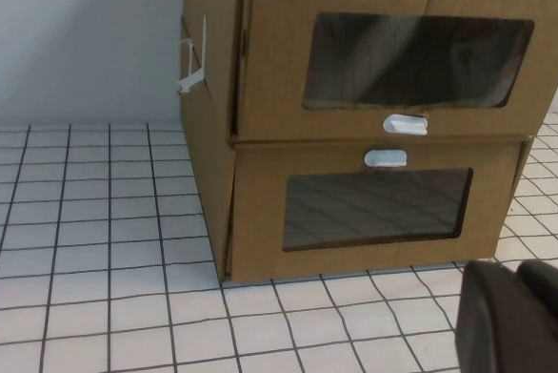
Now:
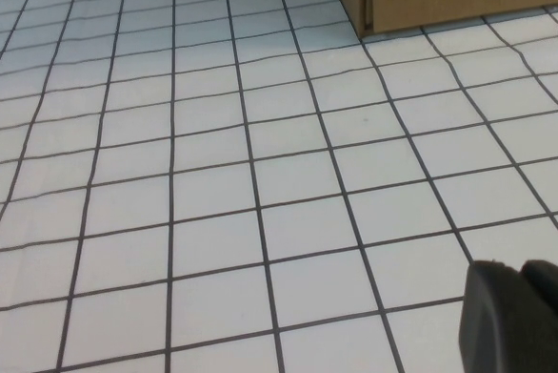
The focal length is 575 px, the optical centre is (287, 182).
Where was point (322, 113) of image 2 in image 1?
[178, 366]
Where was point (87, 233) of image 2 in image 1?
out of view
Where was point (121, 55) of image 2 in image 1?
[1, 278]
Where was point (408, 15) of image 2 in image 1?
[260, 271]
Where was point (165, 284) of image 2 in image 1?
out of view
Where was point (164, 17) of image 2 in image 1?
[47, 235]
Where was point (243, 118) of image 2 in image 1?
[107, 365]
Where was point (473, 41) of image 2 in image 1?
[309, 298]
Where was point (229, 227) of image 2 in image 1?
out of view
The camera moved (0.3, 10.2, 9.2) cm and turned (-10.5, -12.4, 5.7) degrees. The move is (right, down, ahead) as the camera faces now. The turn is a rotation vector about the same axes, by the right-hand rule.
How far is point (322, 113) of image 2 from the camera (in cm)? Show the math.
Match in image 1: (178, 366)
Lens distortion: small
Without the rotation = (178, 366) rotated by (10.5, 12.4, -5.7) degrees = (318, 256)
Parallax in y = 256 - 113 = 143 px
Pixels from centre = 256 - 182 = 74 px
Depth = (focal length * move down - pixels from centre * move ahead) / parallax = (575 * 10.2 - 74 * 9.2) / 143 = (5865 - 680.8) / 143 = 5184.2 / 143 = 36.3 cm
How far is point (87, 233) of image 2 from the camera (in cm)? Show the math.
Match in image 1: out of view, so can't triangulate
Estimated depth ≈ 31.1 cm
